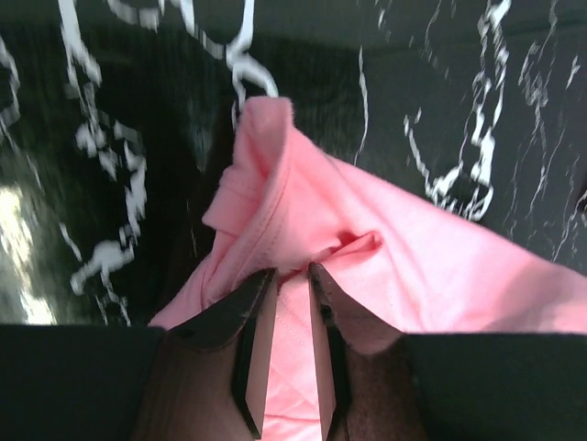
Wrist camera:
**Are my fingertips within 5 cm of the pink cloth at (425,268)? Yes or no?**
No

